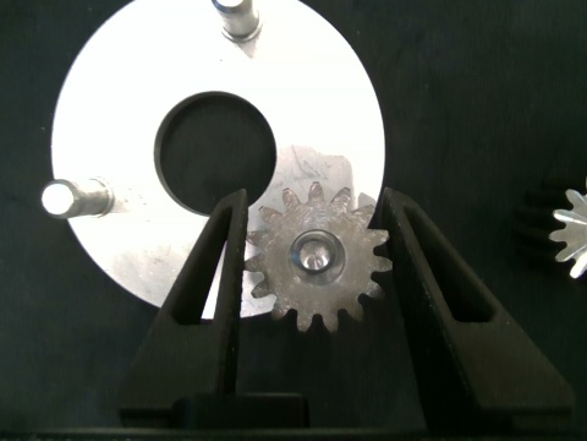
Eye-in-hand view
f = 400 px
> Looking from the camera, how much further away is the surface at 467,30 than the surface at 51,195?
about 2.6 cm
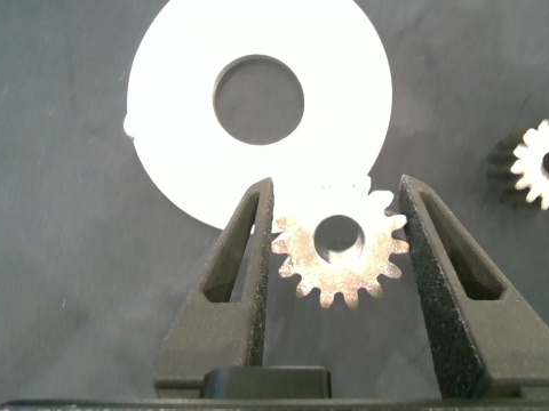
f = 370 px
> Looking from the camera, how much further away is the surface at 368,320 than the surface at 170,333?
about 13.3 cm
